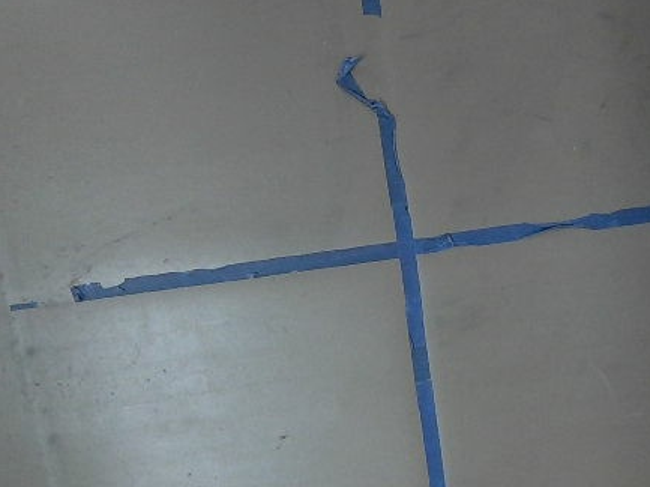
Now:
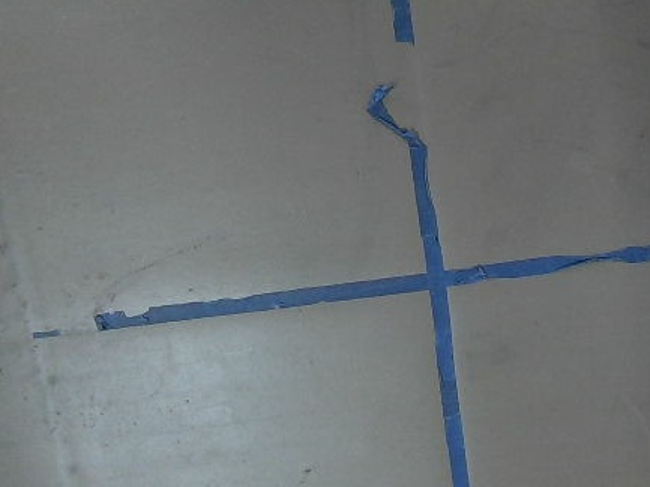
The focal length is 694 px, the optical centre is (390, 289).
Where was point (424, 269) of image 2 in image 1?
[394, 238]
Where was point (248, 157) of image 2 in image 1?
[220, 128]
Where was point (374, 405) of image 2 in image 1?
[347, 371]
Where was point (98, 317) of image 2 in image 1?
[74, 289]
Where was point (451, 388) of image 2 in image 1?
[421, 354]
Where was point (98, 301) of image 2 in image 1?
[74, 272]
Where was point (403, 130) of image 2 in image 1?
[371, 101]
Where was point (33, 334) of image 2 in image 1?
[11, 306]
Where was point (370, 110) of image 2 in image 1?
[339, 82]
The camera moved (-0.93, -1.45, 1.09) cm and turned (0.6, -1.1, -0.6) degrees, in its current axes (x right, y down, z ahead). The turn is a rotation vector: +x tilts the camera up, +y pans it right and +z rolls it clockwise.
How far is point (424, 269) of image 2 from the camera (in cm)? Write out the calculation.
Same point in image 1: (394, 238)
Lens distortion: small
Corrected for the turn = (394, 238) rotated by (-0.6, 1.1, 0.6) degrees = (408, 245)
Shift in y = 245 - 269 = -24 px
Pixels from centre = 245 - 289 = -44 px
Depth = (focal length * move down - pixels from centre * move ahead) / shift = (694 * (-1.45) - (-44) * 1.09) / (-24) = (-1006.3 - (-47.96)) / (-24) = -958.34 / (-24) = 39.9 cm
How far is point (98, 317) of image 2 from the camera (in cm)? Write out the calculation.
Same point in image 1: (74, 289)
Lens distortion: small
Corrected for the turn = (74, 289) rotated by (-0.6, 1.1, 0.6) degrees = (90, 293)
Shift in y = 293 - 317 = -24 px
Pixels from centre = 293 - 289 = 4 px
Depth = (focal length * move down - pixels from centre * move ahead) / shift = (694 * (-1.45) - 4 * 1.09) / (-24) = (-1006.3 - 4.36) / (-24) = -1010.66 / (-24) = 42.1 cm
